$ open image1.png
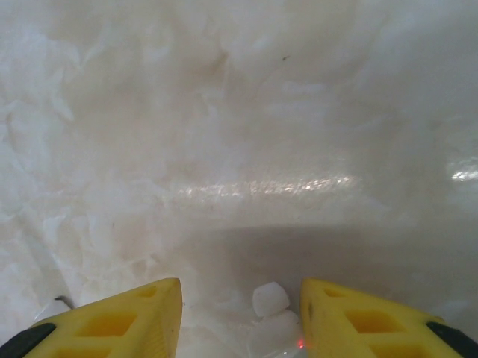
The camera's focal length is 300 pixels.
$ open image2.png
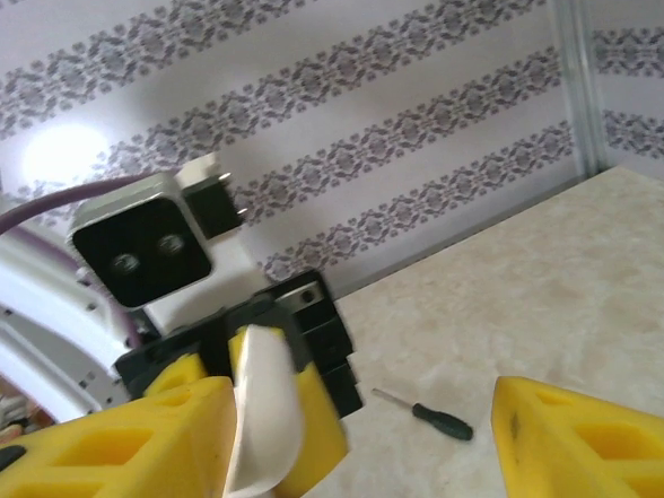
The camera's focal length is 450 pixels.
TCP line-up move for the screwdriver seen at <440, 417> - Right by 0.09 meters; down by 0.31 meters
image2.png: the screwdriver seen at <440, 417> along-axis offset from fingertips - 0.27 meters
